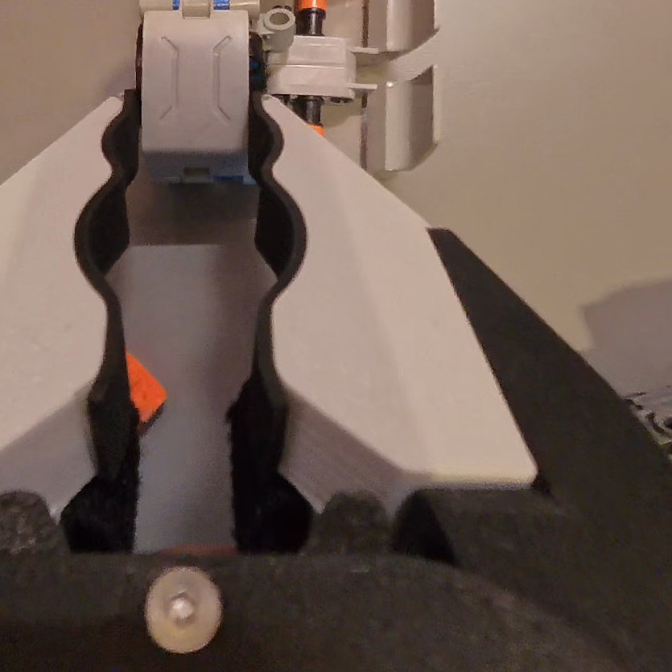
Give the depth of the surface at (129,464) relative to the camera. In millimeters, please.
170
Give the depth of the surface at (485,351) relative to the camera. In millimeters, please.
84
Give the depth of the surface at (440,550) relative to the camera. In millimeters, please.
70
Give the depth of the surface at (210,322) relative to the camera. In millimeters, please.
172
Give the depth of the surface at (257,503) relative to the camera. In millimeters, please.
176
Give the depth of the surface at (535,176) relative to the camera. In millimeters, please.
178
